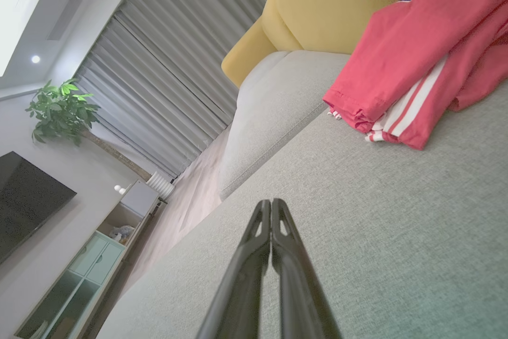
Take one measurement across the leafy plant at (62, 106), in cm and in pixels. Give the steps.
Physical size ~ 65.0 cm
Endpoints: (60, 137), (64, 82)
Apparent size = sqrt((64 - 60)**2 + (137 - 82)**2) = 55 px
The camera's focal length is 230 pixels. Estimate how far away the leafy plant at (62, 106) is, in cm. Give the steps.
Depth = focal length * physical size / apparent size = 230 * 65.0 / 55 = 271.8 cm
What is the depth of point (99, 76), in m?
3.228
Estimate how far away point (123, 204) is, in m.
2.545
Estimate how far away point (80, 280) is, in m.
1.801
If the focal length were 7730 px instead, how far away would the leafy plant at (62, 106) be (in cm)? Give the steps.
Depth = focal length * physical size / apparent size = 7730 * 65.0 / 55 = 9135.5 cm
